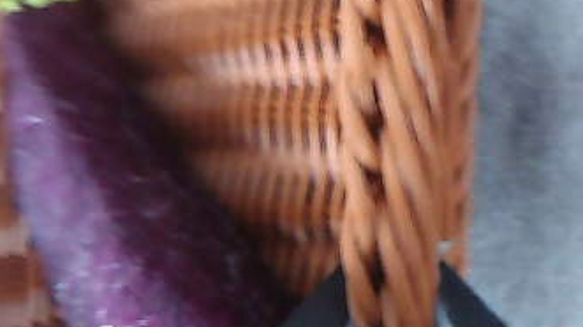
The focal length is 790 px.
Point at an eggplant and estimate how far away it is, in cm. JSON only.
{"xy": [164, 294], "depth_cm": 16.5}
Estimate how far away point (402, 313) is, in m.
0.106
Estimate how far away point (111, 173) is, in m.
0.181
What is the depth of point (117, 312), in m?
0.165
